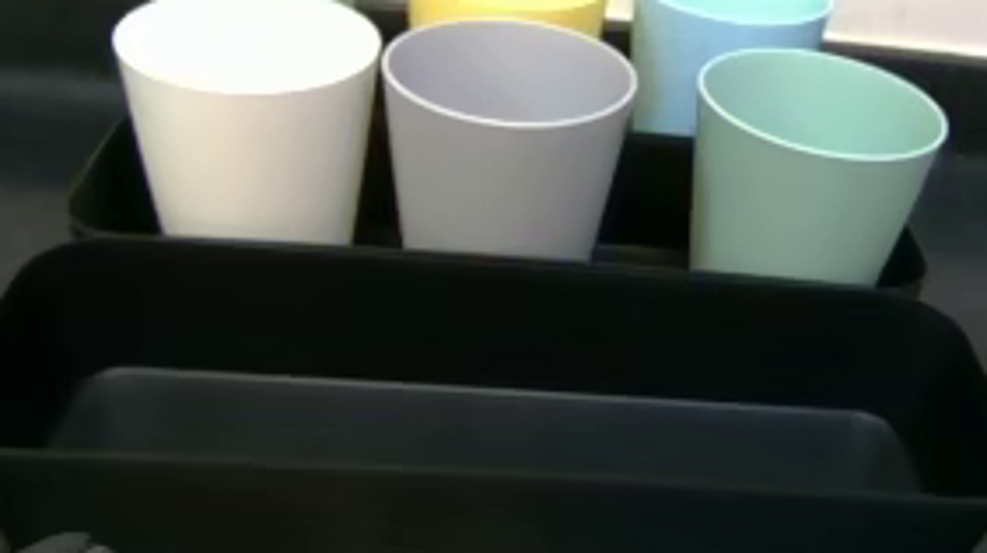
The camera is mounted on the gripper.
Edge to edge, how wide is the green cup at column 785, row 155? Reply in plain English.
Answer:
From the image, the width of the green cup at column 785, row 155 is estimated at 2.6 in.
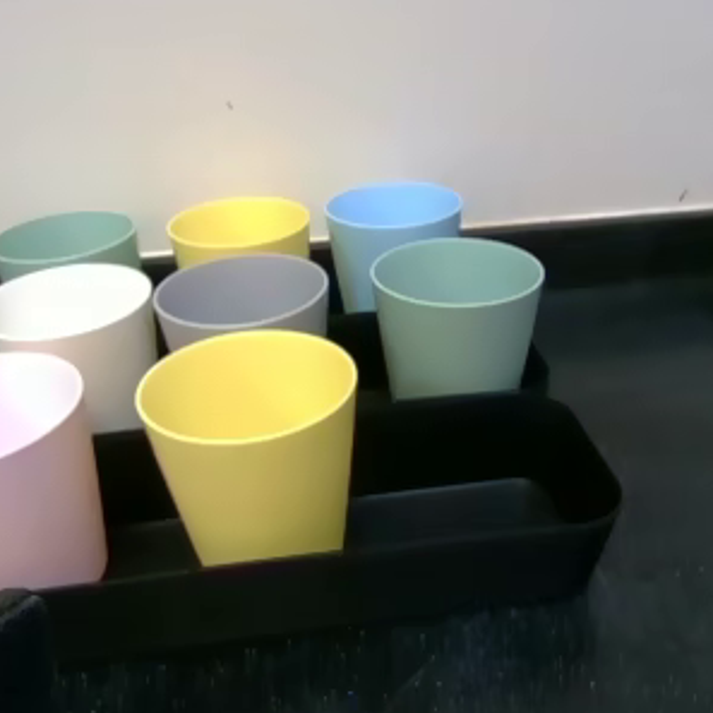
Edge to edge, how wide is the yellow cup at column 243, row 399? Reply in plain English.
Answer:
From the image, the width of the yellow cup at column 243, row 399 is estimated at 2.5 in.
